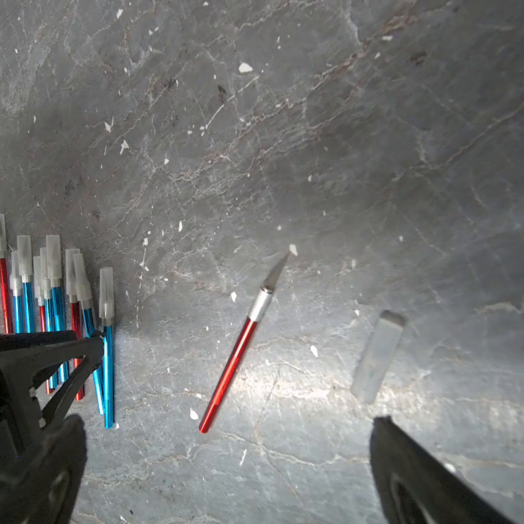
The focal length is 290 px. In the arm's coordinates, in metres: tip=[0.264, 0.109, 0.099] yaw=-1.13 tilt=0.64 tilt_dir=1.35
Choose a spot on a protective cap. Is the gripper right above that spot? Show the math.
Protective cap: at (105, 274)
Going straight down, the gripper lands at: (311, 341)
Error right in the image ≈ -0.177 m
Error up in the image ≈ 0.026 m
Image right, in the arm's axes = (cos(yaw), sin(yaw)) = (cos(-1.13), sin(-1.13)) = (0.427, -0.904)
Image up, in the arm's axes = (-sin(yaw), cos(yaw)) = (0.904, 0.427)
Move = error right · image right + error up · image up = -0.177 · (0.427, -0.904) + 0.026 · (0.904, 0.427) = (-0.052, 0.171) m
Target = tip + move = (0.264, 0.109) + (-0.052, 0.171) = (0.212, 0.280) m
Length of the move = √((-0.052)² + 0.171²) = 0.179 m
Lined up (within 0.02 m)? 0.179 ≥ 0.02, so no
